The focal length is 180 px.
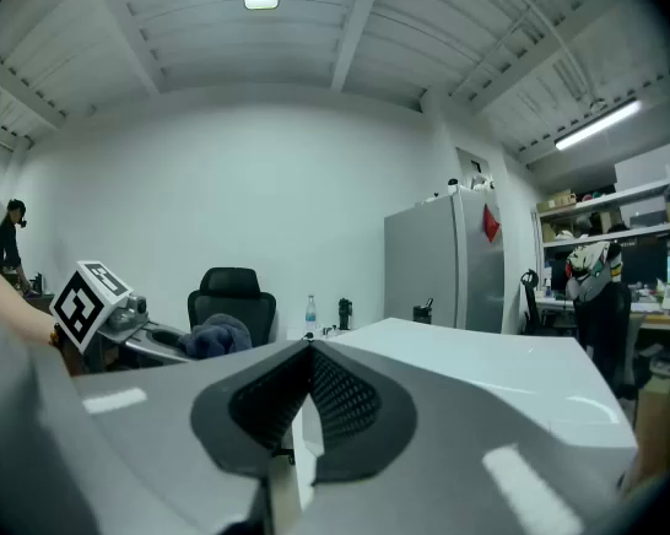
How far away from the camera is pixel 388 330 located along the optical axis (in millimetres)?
432

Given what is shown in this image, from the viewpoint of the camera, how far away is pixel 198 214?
0.991 metres

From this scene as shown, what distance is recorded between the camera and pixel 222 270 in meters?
0.970

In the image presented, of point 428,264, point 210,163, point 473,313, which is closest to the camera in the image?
point 473,313

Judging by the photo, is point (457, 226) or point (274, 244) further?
point (274, 244)

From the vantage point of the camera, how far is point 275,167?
43.87 inches

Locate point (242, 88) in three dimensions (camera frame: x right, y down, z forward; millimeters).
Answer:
(-749, -1499, 1022)

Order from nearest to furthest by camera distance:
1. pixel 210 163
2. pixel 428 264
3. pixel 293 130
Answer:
pixel 428 264 < pixel 210 163 < pixel 293 130

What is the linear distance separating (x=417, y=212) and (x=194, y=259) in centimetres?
136.8

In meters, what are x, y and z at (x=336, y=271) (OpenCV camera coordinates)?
(0.013, 0.029, 1.219)

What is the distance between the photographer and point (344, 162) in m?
1.232

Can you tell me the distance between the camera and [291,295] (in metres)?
1.149

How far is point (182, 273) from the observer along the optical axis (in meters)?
0.969

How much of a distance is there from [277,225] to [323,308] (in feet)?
2.024

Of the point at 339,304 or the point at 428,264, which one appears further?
the point at 339,304

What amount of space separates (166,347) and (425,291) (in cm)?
99.1

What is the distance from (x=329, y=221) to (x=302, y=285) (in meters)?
0.457

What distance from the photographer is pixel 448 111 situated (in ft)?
4.135

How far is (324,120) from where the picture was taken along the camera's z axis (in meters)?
1.197

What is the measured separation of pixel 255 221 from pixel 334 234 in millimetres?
523

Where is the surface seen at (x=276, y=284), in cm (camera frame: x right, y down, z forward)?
(-36.4, 10.8, 112.6)

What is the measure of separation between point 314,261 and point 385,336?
0.846 meters

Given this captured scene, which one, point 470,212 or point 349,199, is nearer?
point 470,212
